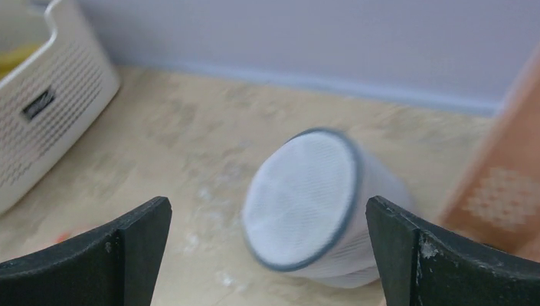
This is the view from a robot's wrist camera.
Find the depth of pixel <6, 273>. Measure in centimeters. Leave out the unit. 6.3
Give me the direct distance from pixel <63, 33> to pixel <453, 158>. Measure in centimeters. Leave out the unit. 61.2
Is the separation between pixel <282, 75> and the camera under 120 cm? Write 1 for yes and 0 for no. 1
